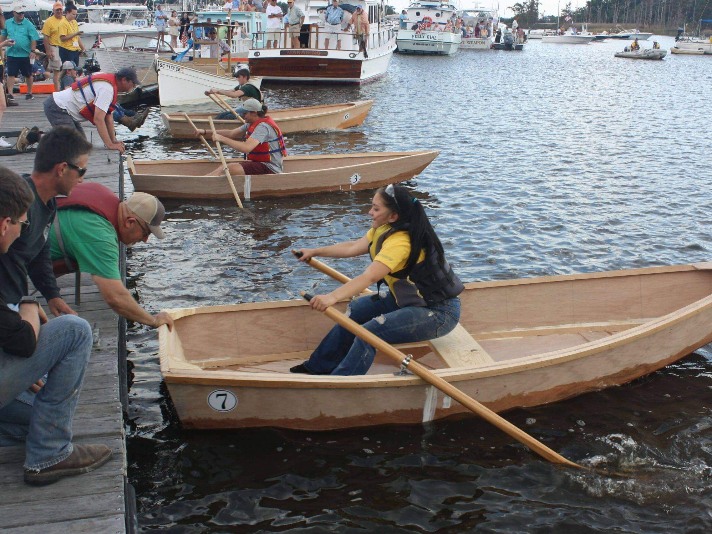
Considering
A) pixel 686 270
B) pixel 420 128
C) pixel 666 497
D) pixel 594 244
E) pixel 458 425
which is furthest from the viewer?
pixel 420 128

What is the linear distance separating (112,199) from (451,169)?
11087mm

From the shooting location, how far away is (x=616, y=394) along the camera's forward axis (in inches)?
233

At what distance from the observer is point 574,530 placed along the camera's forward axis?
4.31 meters

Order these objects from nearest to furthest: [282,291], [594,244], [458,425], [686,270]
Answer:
1. [458,425]
2. [686,270]
3. [282,291]
4. [594,244]

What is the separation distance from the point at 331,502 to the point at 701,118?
894 inches

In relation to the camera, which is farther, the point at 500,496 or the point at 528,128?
the point at 528,128

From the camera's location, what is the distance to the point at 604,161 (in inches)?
608

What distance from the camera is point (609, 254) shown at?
30.8 ft

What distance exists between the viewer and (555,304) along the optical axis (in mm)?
6640

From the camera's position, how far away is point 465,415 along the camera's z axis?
216 inches

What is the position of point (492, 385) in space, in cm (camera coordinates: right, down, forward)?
(116, 101, 523)

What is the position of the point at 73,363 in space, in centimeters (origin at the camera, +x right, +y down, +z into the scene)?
(-146, 50, 324)

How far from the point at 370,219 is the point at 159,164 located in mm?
4154

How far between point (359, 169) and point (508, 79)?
1098 inches

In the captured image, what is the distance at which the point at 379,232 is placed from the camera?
5.14m

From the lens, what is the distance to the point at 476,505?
4564 mm

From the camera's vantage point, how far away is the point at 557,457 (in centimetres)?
489

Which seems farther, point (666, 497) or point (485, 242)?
point (485, 242)

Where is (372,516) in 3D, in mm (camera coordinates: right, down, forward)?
(116, 1788, 4440)

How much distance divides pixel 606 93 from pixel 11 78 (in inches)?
994

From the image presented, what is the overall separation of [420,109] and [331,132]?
7.12 meters

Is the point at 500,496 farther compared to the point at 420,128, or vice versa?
the point at 420,128
